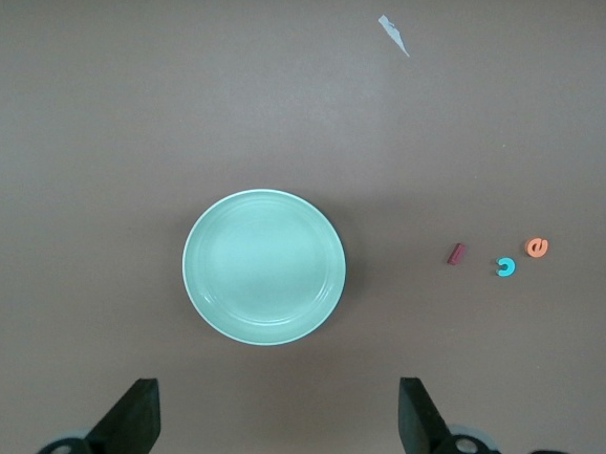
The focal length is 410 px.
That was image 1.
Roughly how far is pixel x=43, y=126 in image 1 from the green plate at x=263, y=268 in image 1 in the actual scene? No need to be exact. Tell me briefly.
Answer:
Roughly 0.31 meters.
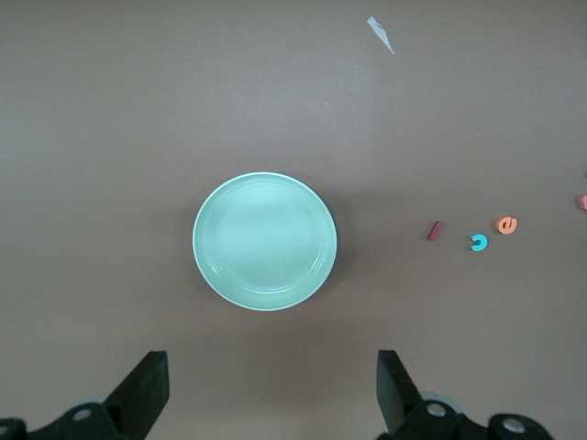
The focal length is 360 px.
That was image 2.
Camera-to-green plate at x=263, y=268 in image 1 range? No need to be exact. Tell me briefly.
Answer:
Roughly 0.51 meters from the viewpoint.
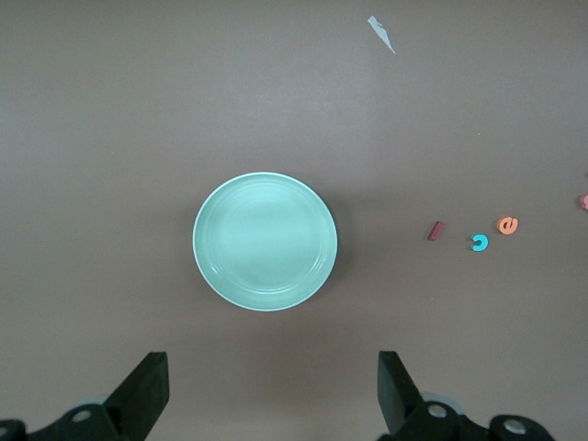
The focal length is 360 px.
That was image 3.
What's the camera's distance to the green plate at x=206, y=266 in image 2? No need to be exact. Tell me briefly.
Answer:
Approximately 0.50 meters.
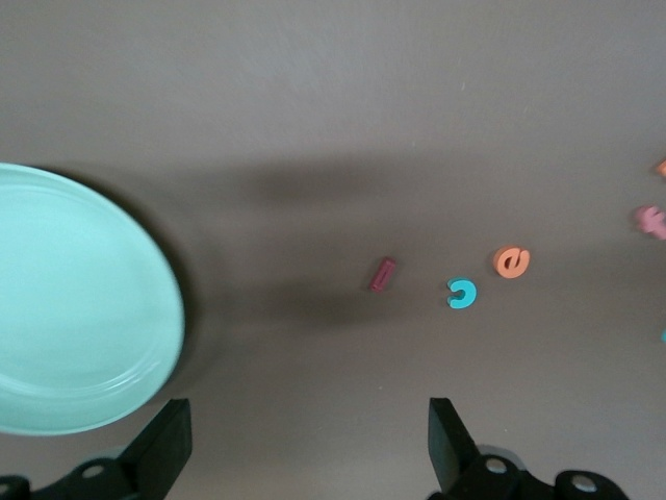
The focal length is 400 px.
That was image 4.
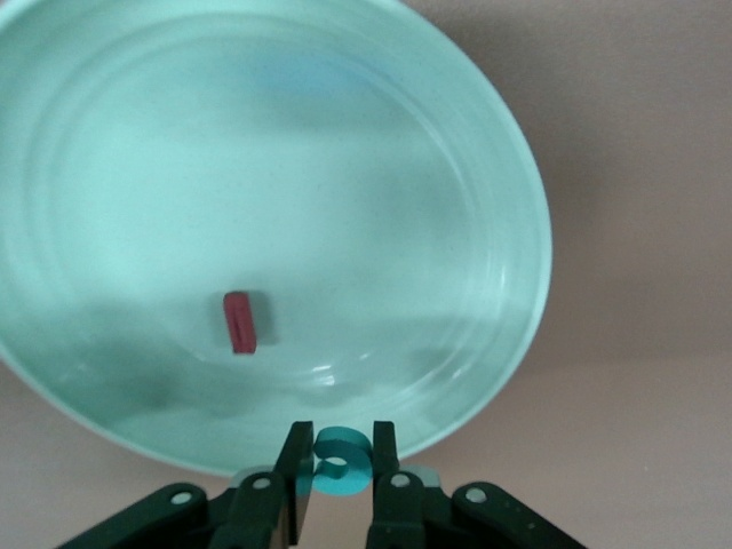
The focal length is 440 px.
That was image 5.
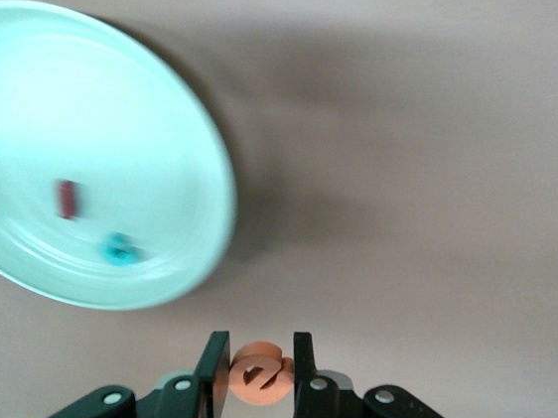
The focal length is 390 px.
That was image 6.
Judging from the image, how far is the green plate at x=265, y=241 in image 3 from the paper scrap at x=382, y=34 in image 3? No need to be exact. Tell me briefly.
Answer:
Roughly 0.31 meters in a straight line.
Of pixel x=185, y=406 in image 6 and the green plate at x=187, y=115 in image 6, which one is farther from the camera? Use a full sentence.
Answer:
The more distant is the green plate at x=187, y=115 in image 6.
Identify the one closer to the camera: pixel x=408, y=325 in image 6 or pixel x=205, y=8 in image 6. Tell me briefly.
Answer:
Pixel x=205, y=8 in image 6.
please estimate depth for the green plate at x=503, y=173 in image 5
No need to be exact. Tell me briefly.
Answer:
I'd say 0.14 meters.
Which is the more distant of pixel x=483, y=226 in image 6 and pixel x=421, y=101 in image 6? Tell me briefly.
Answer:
I think pixel x=483, y=226 in image 6.
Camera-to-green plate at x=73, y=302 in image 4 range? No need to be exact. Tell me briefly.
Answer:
It's roughly 0.29 meters from the lens.
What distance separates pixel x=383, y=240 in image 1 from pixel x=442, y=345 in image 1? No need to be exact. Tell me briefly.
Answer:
It's about 0.17 meters.
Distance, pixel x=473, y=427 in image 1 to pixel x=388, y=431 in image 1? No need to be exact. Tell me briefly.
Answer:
Estimated: 0.12 meters.
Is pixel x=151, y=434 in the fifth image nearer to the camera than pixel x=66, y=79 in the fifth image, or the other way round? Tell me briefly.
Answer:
That would be pixel x=66, y=79 in the fifth image.
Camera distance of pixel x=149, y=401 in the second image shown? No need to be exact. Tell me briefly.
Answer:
Approximately 0.13 meters.
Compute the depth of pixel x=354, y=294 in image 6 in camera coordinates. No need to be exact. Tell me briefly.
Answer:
Its depth is about 0.29 meters.
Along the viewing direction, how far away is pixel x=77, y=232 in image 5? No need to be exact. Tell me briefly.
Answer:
It's 0.16 meters away.
